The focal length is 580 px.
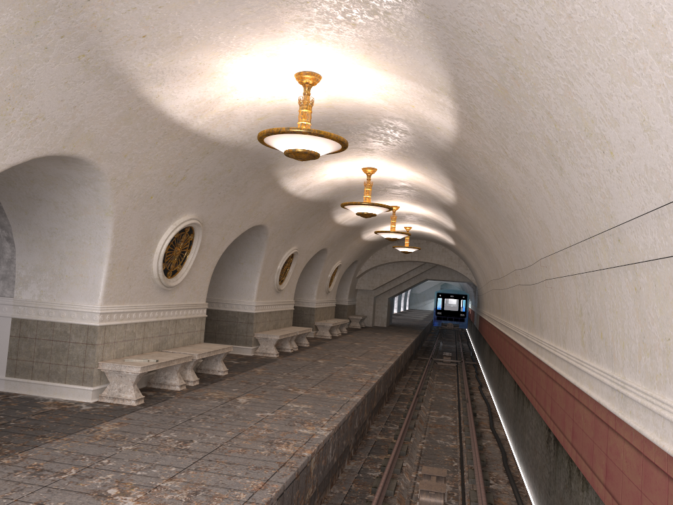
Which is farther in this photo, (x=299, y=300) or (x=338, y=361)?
(x=299, y=300)

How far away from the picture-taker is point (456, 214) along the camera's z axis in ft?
42.5

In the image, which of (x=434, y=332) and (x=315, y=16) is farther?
(x=434, y=332)

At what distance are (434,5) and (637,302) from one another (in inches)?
90.9

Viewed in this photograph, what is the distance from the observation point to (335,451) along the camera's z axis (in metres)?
7.19

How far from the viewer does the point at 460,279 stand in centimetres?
2719

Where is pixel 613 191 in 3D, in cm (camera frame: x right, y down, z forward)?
(162, -36, 340)

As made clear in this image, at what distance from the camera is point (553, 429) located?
628 cm

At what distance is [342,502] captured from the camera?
291 inches

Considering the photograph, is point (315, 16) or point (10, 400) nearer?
point (315, 16)

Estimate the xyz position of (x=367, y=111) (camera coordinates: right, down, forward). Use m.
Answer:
(0.40, -1.82, 7.51)

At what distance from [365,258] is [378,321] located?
418 cm

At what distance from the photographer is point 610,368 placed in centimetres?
416

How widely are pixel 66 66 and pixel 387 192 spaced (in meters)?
9.42

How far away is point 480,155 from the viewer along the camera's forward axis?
21.7 feet

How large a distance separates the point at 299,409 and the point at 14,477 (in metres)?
3.88

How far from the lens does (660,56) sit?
2.24m

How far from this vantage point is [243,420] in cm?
707

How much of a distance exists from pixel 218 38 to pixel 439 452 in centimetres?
815

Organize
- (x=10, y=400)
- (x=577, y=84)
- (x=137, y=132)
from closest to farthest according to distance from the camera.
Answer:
1. (x=577, y=84)
2. (x=137, y=132)
3. (x=10, y=400)

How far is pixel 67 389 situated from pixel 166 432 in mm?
2078

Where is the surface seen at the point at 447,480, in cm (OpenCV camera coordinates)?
(171, 351, 899)

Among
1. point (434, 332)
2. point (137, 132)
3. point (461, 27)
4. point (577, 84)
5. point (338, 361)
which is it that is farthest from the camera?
point (434, 332)
